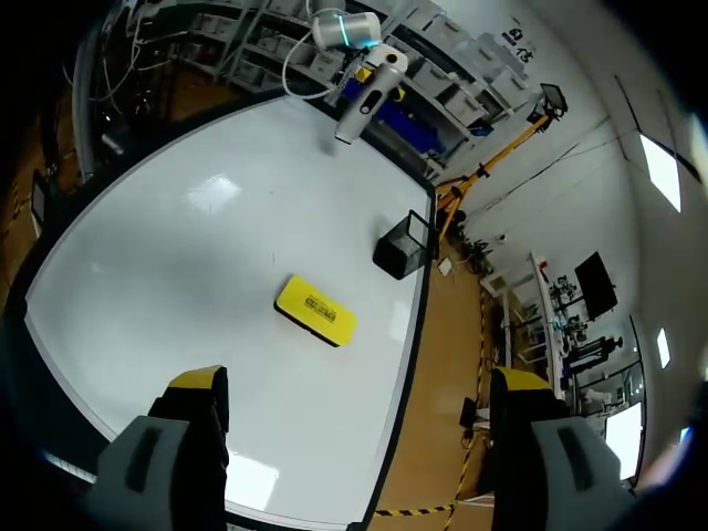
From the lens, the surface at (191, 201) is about 27.3 centimeters away.
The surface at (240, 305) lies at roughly 26.2 centimeters from the camera.
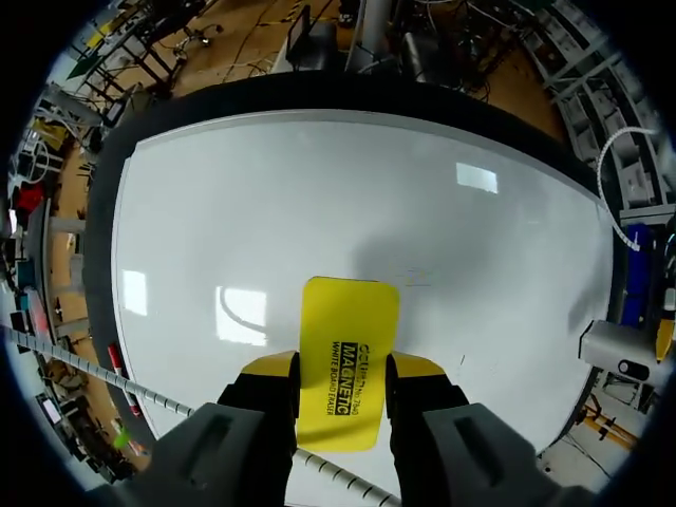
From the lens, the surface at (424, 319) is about 18.7 centimeters away.
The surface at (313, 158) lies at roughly 18.5 centimeters from the camera.
